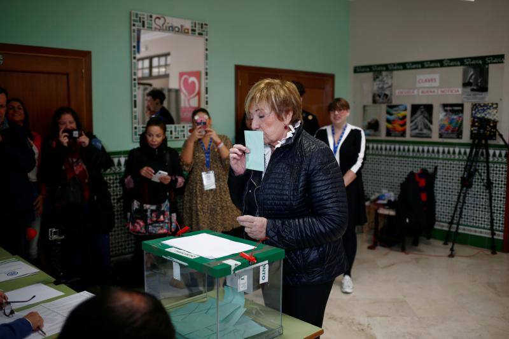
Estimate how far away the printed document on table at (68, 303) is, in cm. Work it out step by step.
Opposite edges: (48, 308), (93, 294)
True size ≈ 19.4 cm
Apparent size = √((93 − 48)² + (308 − 294)²) = 47 px
Focal length ≈ 470 px
Distance = focal length × true size ÷ apparent size = 470 × 19.4 ÷ 47 = 194.0 cm
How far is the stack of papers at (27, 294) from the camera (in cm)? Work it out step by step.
Opposite edges: (12, 306), (63, 292)
True size ≈ 23.2 cm
Apparent size = √((63 − 12)² + (306 − 292)²) = 53 px
Distance = focal length × true size ÷ apparent size = 470 × 23.2 ÷ 53 = 205.7 cm
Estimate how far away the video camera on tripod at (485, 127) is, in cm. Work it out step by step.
Opposite edges: (470, 128), (497, 128)
True size ≈ 31.5 cm
Apparent size = 497 − 470 = 27 px
Distance = focal length × true size ÷ apparent size = 470 × 31.5 ÷ 27 = 548.3 cm
